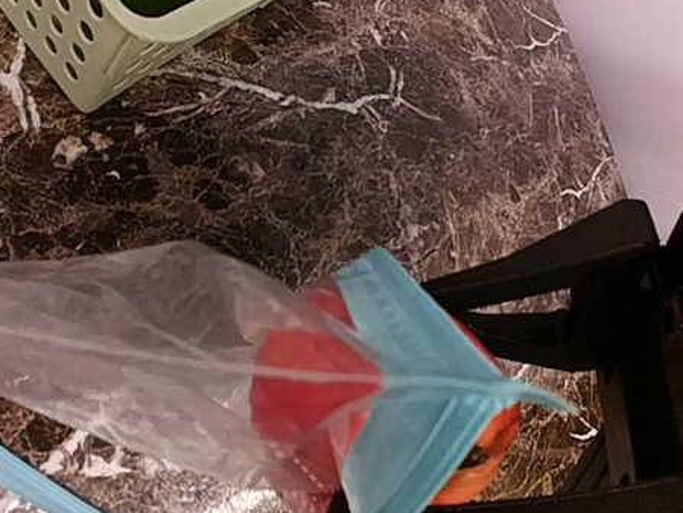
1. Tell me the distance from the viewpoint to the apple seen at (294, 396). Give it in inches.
4.4 in.
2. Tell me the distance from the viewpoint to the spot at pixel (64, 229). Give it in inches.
7.5 in.
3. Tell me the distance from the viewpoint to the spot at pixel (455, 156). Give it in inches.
14.3 in.
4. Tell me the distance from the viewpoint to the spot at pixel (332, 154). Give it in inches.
11.4 in.
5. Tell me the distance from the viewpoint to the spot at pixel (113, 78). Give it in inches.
6.9 in.
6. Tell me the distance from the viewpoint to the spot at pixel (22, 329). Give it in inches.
6.7 in.
